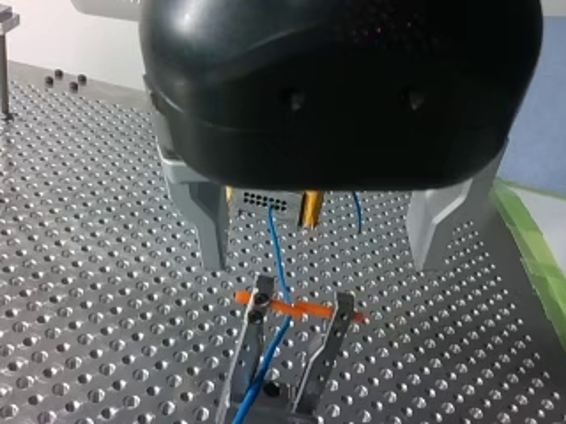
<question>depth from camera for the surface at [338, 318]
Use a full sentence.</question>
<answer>Seen from the camera, the surface at [338, 318] lies at a depth of 159 mm.</answer>
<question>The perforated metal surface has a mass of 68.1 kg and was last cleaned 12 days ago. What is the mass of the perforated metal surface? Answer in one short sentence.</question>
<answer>The perforated metal surface has a mass of 68.1 kg.</answer>
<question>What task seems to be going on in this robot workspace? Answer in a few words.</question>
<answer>Handling or routing a cable</answer>
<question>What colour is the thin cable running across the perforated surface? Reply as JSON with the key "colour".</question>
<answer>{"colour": "blue"}</answer>
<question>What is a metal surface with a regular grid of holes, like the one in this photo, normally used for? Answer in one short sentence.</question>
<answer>It is normally used for bolting down equipment and fixtures at chosen positions.</answer>
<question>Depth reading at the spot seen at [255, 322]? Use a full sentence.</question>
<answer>Looking through the camera, the spot seen at [255, 322] is about 160 mm away.</answer>
